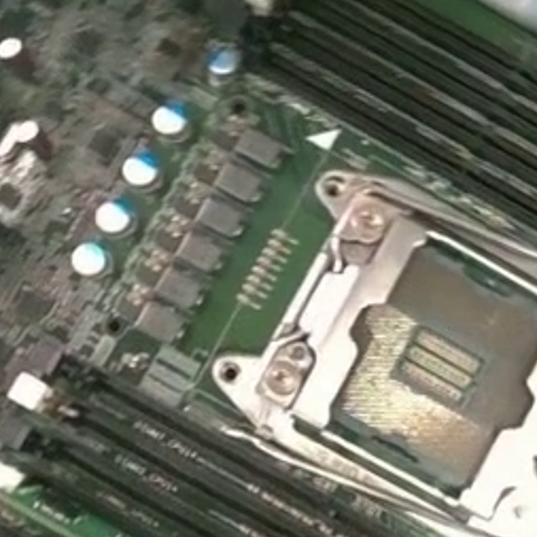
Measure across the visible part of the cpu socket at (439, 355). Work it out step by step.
Real size ≈ 7.6 cm
Edges: (377, 496), (496, 229)
Apparent size = √((496 − 377)² + (496 − 229)²) = 292 px
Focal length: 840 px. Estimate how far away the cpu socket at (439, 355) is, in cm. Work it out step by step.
Depth = focal length × real size ÷ apparent size = 840 × 7.6 ÷ 292 = 21.9 cm
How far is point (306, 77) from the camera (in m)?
0.22
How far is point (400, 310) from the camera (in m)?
0.22
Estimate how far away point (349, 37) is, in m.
0.22
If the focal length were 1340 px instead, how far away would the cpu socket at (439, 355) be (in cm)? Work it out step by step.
Depth = focal length × real size ÷ apparent size = 1340 × 7.6 ÷ 292 = 34.9 cm
